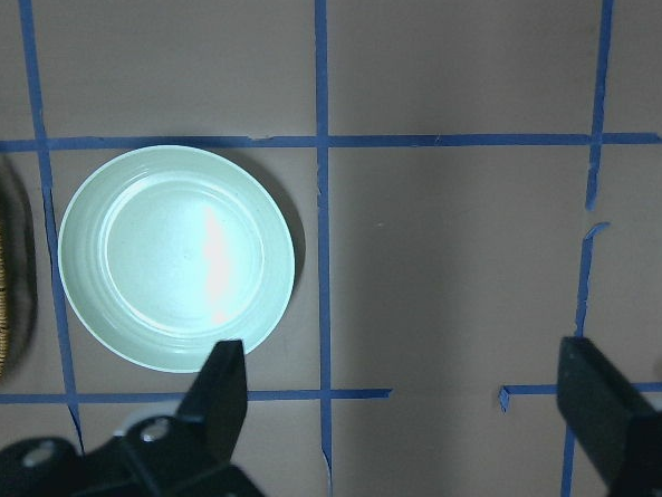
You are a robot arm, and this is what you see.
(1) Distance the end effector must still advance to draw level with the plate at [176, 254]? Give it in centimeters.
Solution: 29.7
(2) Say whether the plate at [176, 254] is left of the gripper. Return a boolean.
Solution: True
